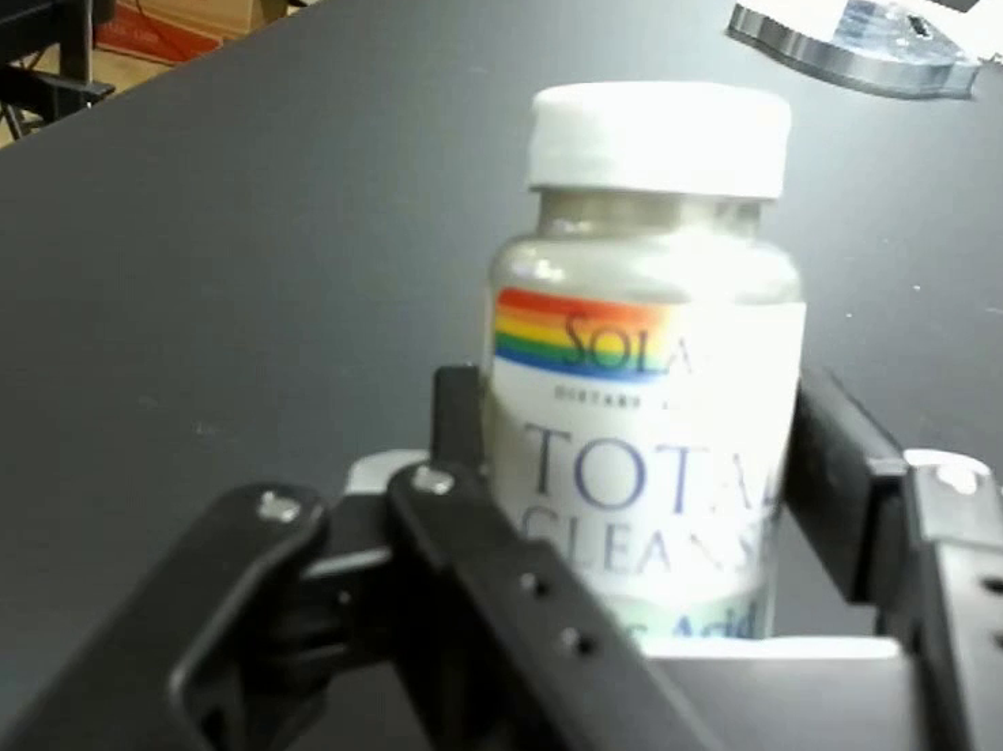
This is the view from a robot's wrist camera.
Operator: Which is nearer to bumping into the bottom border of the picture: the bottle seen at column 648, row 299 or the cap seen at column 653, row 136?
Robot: The bottle
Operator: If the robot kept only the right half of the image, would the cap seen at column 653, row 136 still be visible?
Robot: Yes
